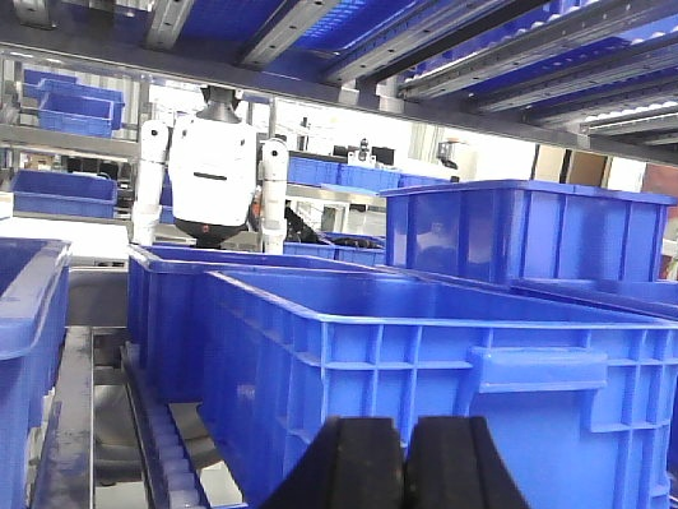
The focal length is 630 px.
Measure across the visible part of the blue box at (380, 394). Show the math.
Real span ≈ 43.8 cm
Endpoints: (206, 376), (668, 425)
Apparent span = √((668 - 206)² + (425 - 376)²) = 465 px
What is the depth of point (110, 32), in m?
1.019
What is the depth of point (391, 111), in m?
1.261
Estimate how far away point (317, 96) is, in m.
1.185
